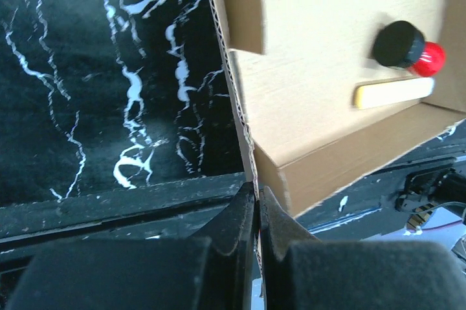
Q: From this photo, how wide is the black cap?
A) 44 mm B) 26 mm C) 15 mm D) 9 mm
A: A) 44 mm
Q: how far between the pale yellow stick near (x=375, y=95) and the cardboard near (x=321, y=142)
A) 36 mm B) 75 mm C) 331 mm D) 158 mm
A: B) 75 mm
